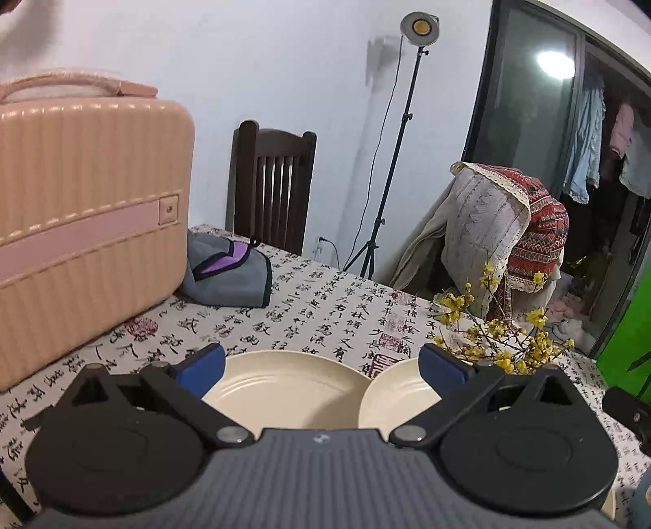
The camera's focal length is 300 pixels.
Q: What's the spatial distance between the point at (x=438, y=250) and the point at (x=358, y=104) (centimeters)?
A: 86.9
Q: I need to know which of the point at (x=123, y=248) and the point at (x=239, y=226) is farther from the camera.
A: point at (x=239, y=226)
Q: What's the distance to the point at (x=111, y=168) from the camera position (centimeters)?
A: 20.3
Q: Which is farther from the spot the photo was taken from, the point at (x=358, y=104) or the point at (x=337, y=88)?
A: point at (x=358, y=104)
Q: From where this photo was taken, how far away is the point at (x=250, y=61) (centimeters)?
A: 54.9
